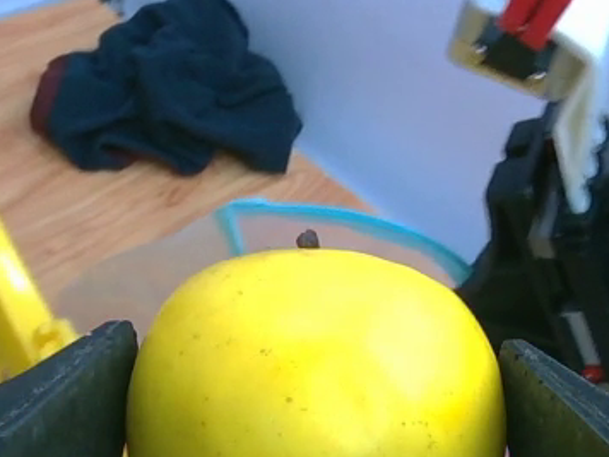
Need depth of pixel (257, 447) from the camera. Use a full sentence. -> Measured from the camera, pixel (257, 447) is 10.4 cm away.
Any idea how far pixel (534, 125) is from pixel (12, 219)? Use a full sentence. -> The straight-line distance between pixel (534, 125) and pixel (12, 219) is 44.6 cm.
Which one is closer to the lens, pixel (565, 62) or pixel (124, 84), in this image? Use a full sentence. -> When pixel (565, 62) and pixel (124, 84) are compared by distance to the camera, the closer is pixel (565, 62).
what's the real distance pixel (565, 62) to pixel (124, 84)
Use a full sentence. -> The direct distance between pixel (565, 62) and pixel (124, 84) works out to 52.0 cm.
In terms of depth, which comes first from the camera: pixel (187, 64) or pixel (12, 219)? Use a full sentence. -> Between pixel (187, 64) and pixel (12, 219), the one more in the foreground is pixel (12, 219).
